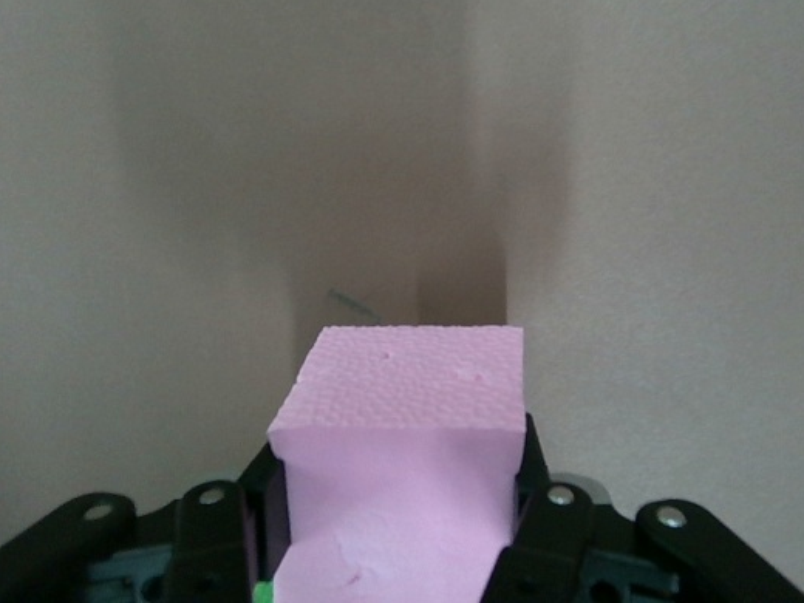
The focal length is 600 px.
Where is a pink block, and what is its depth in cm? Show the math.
Pixel: (398, 432)
Edge pixels: (286, 464), (518, 464)
Apparent size = 518 - 286 = 232 px
Real size ≈ 4.8 cm
Distance = focal length × real size / apparent size = 600 × 4.8 / 232 = 12.4 cm
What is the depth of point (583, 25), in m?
0.180
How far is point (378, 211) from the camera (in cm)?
19.6
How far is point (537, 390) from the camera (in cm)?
20.3
